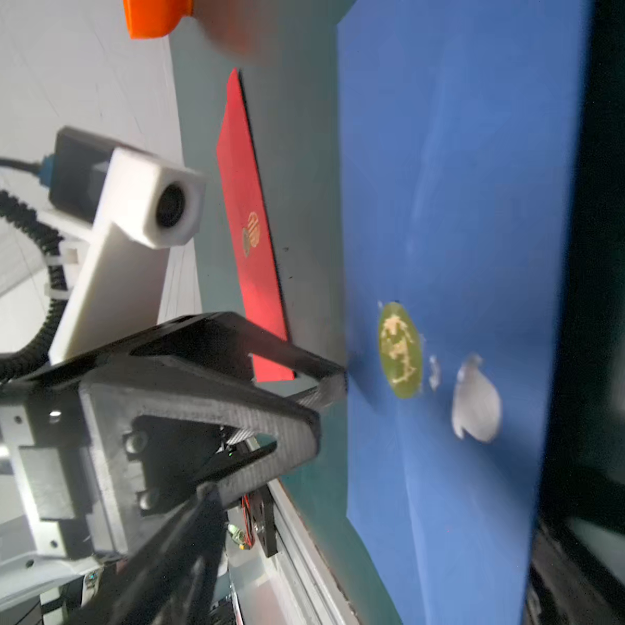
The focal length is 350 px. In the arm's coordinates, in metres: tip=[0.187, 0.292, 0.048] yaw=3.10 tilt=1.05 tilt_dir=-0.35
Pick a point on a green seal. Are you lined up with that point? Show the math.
Green seal: pixel (398, 333)
Where the gripper would land if lowered vertically: (454, 462)
Error right in the picture: about -0.029 m
Error up in the picture: about 0.035 m
Picture right, in the arm's axes = (cos(yaw), sin(yaw)) = (cos(3.10), sin(3.10)) = (-0.999, 0.042)
Picture up, in the arm's axes = (-sin(yaw), cos(yaw)) = (-0.042, -0.999)
Move = error right * picture right + error up * picture up = -0.029 * (-0.999, 0.042) + 0.035 * (-0.042, -0.999) = (0.028, -0.036) m
Target = tip + move = (0.187, 0.292) + (0.028, -0.036) = (0.215, 0.256) m
Distance to move = sqrt(0.028^2 + (-0.036)^2) = 0.046 m
Lined up (within 0.02 m)? 0.046 >= 0.02, so no
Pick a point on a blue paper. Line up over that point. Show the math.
Blue paper: pixel (461, 79)
Where the gripper would land if lowered vertically: (454, 462)
Error right in the picture: about 0.000 m
Error up in the picture: about 0.105 m
Picture right, in the arm's axes = (cos(yaw), sin(yaw)) = (cos(3.10), sin(3.10)) = (-0.999, 0.042)
Picture up, in the arm's axes = (-sin(yaw), cos(yaw)) = (-0.042, -0.999)
Move = error right * picture right + error up * picture up = 0.000 * (-0.999, 0.042) + 0.105 * (-0.042, -0.999) = (-0.004, -0.105) m
Target = tip + move = (0.187, 0.292) + (-0.004, -0.105) = (0.183, 0.187) m
Distance to move = sqrt((-0.004)^2 + (-0.105)^2) = 0.105 m
Already lined up (within 0.02 m)? 0.105 >= 0.02, so no
